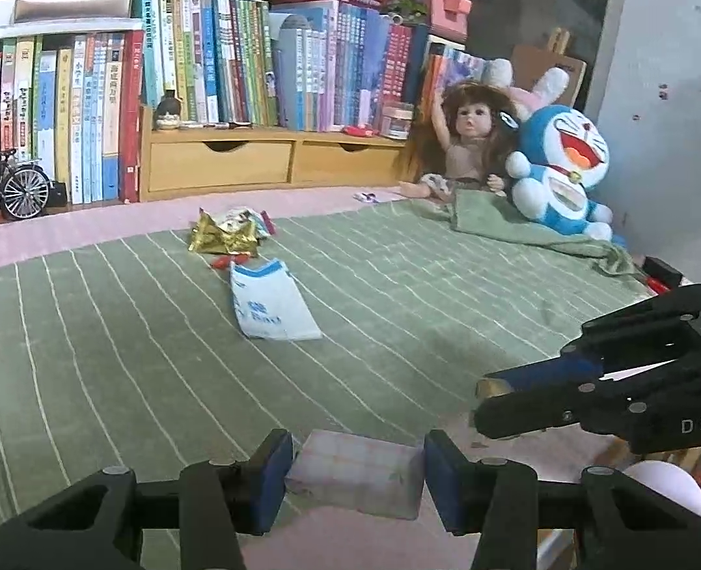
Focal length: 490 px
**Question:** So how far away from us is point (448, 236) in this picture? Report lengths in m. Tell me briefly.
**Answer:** 0.651 m or so.

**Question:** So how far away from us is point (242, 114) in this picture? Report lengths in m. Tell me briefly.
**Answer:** 0.733 m or so.

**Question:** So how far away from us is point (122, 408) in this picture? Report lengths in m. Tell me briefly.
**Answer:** 0.250 m or so.

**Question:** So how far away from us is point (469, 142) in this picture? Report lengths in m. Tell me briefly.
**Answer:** 0.800 m or so.

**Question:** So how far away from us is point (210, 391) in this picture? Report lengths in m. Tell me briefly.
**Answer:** 0.280 m or so.

